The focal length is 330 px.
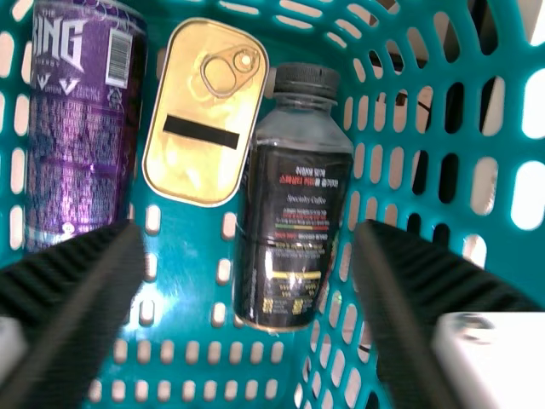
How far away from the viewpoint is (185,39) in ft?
0.55

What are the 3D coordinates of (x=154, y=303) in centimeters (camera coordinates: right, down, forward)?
(-8.8, 7.8, 24.8)

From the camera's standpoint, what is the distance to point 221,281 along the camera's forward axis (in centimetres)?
25.4

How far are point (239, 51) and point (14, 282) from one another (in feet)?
0.47

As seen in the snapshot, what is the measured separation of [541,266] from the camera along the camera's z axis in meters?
0.10

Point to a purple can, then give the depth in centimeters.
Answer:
(81, 128), 16.3 centimeters

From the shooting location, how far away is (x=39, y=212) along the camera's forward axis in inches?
6.75

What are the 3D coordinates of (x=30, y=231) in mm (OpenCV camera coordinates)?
(-128, 17, 174)

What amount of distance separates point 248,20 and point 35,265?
0.17 meters

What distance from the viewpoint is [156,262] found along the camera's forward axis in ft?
0.79

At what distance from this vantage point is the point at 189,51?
0.17m

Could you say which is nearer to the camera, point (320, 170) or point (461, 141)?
point (461, 141)

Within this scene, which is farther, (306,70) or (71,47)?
(306,70)

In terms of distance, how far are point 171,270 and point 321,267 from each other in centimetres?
11.4

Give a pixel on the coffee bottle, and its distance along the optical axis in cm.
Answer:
[294,209], 18.5 cm

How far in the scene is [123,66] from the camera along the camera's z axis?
16.6 cm

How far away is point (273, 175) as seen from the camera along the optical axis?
0.593 ft

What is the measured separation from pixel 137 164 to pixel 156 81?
0.06m

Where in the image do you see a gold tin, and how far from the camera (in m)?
(204, 111), 0.179 m

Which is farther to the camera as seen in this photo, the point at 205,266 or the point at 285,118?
the point at 205,266
